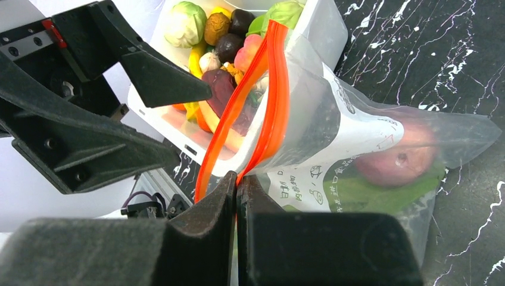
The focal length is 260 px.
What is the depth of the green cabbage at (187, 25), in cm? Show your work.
Real span ≈ 7.6 cm
Endpoints: (167, 21), (203, 28)
Apparent span = sqrt((203 - 167)^2 + (28 - 21)^2) = 37 px
Distance from the camera = focal length * real span / apparent span = 260 * 7.6 / 37 = 53.4 cm
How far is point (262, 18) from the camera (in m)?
0.496
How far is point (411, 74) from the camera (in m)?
0.352
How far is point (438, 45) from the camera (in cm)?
33.8
